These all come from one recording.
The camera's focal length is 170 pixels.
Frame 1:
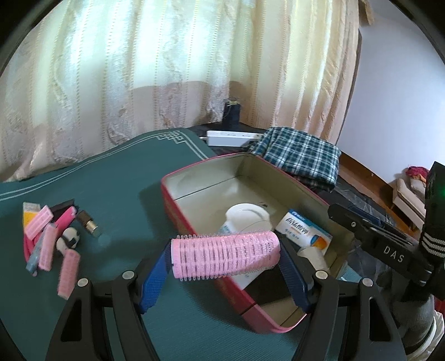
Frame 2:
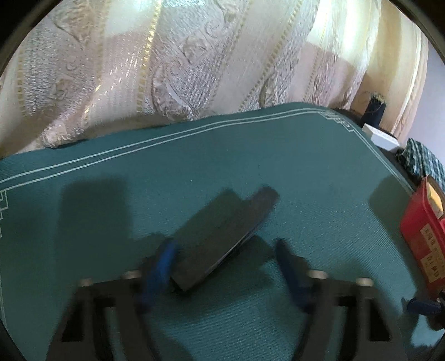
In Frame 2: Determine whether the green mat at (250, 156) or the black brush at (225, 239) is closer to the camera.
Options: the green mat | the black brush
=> the black brush
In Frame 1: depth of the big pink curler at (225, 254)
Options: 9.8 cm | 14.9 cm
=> 9.8 cm
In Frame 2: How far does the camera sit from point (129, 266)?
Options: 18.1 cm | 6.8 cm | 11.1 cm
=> 11.1 cm
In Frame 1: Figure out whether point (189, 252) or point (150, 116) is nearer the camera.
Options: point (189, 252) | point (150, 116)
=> point (189, 252)
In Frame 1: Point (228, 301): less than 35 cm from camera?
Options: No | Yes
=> Yes
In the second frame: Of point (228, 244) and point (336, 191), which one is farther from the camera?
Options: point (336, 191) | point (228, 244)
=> point (336, 191)
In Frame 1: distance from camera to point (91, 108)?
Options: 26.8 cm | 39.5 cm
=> 26.8 cm
